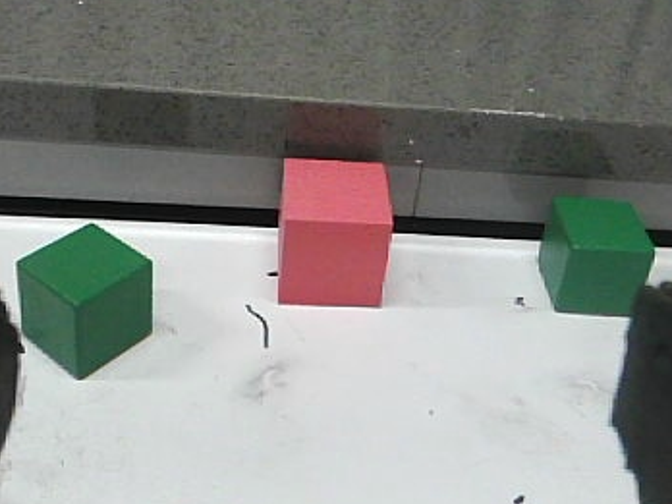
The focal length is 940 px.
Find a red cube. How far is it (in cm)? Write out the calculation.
Location: (333, 201)
Opposite edges: (332, 303), (337, 160)
Size in the image = √((337 − 332)² + (303 − 160)²) = 143 px
Physical size ≈ 8.1 cm
Distance = focal length × physical size / size in the image = 940 × 8.1 / 143 = 53.2 cm
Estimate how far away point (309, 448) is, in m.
0.451
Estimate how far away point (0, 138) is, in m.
0.558
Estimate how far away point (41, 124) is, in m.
0.553
